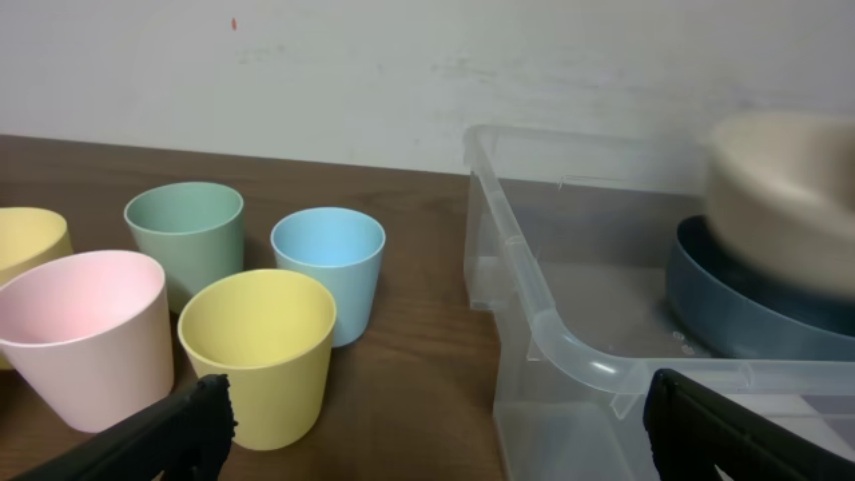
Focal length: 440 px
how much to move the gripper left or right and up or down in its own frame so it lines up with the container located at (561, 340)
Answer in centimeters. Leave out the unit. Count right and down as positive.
5.1, 3.3
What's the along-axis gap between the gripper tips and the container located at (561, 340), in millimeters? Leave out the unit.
60
